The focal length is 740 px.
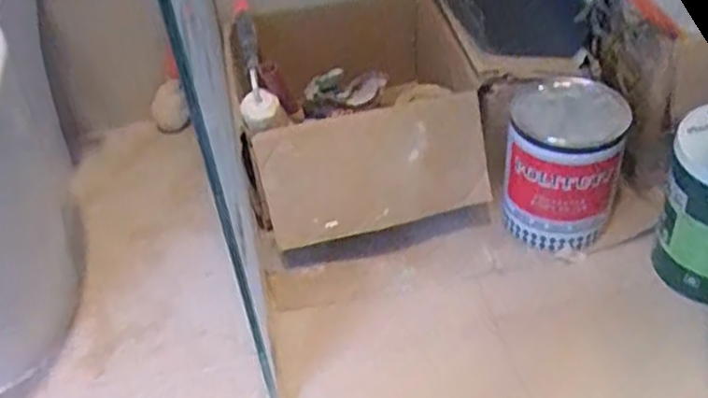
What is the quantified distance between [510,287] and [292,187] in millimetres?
350

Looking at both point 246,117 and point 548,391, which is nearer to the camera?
point 548,391

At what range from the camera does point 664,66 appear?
1046mm

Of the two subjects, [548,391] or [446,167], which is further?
[446,167]

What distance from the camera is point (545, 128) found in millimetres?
1044

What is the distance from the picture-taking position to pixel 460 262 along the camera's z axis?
3.653ft

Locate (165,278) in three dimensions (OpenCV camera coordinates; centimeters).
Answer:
(-29.7, 12.6, 116.9)

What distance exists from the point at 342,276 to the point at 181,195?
14.76 inches

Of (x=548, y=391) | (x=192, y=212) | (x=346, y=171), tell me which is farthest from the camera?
(x=192, y=212)

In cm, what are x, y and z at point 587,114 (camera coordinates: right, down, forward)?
(32.8, -11.9, 104.3)

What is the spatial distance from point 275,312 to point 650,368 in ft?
1.687

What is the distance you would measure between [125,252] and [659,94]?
0.869m

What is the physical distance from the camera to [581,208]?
1.065 metres

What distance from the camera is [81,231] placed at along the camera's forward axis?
1218mm

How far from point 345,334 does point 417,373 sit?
0.393 feet

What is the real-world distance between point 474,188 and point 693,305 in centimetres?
34.2

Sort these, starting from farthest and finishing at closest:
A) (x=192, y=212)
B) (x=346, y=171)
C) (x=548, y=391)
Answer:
1. (x=192, y=212)
2. (x=346, y=171)
3. (x=548, y=391)

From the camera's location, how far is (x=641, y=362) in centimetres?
96.2

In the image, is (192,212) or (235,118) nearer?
(235,118)

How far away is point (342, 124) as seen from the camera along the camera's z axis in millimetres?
1082

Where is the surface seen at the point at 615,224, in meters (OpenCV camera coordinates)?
(0.419, 0.041, 1.185)

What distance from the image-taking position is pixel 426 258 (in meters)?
1.121

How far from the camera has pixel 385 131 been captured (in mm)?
1070
